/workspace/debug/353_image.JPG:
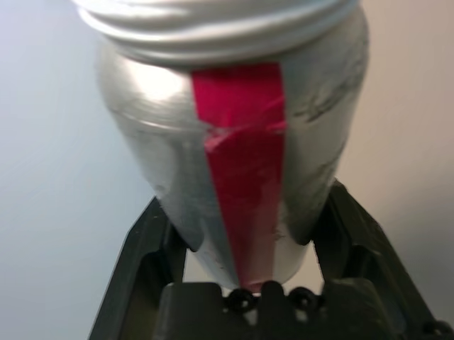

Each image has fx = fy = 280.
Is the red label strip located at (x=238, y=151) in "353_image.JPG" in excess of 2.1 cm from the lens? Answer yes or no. yes
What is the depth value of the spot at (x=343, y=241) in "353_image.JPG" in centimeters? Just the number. 8.1
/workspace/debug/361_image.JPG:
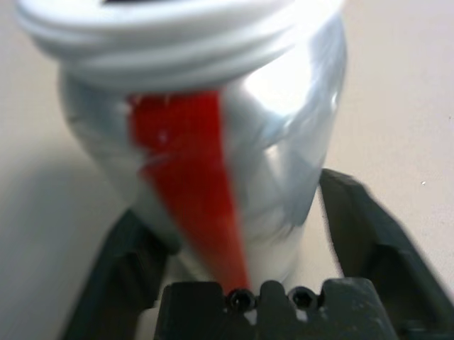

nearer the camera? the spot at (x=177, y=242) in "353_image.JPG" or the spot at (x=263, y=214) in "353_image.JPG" spot at (x=263, y=214) in "353_image.JPG"
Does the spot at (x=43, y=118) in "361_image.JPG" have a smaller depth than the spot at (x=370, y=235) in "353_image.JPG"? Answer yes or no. no
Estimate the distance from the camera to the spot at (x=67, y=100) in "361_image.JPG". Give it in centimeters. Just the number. 17.7
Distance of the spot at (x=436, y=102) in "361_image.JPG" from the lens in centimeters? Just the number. 19.2
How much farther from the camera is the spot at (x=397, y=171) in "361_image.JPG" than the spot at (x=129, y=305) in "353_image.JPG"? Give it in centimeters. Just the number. 9.4
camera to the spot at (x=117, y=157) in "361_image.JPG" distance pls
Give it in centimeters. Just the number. 14.9
